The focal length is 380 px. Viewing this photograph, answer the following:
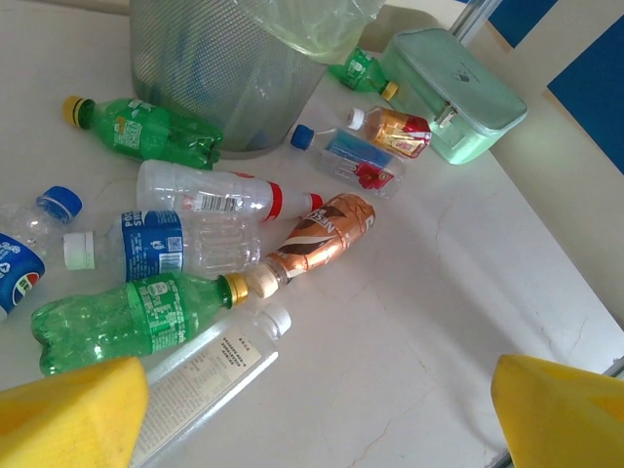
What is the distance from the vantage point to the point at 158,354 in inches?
12.39

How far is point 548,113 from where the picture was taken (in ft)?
2.46

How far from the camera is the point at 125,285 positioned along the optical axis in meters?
0.30

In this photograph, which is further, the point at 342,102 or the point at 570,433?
the point at 342,102

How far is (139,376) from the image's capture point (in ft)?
0.30

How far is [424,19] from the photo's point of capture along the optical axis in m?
0.81

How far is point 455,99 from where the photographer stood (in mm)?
630

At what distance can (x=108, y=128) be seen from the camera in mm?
386

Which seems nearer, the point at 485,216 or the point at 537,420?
the point at 537,420

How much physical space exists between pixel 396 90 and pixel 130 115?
1.497 feet

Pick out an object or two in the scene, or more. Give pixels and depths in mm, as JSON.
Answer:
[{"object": "bin", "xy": [215, 68], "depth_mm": 364}, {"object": "counter", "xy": [439, 323], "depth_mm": 475}]

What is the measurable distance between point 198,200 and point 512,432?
0.33 meters

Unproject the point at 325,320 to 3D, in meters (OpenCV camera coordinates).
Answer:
(0.013, 0.093, 0.411)

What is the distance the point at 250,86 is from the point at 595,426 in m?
0.38

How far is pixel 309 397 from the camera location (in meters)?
0.36

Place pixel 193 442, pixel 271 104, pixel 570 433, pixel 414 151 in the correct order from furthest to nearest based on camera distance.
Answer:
pixel 414 151, pixel 271 104, pixel 193 442, pixel 570 433

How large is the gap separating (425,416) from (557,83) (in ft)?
2.24

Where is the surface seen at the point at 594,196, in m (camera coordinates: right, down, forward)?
(0.522, -0.069, 0.703)
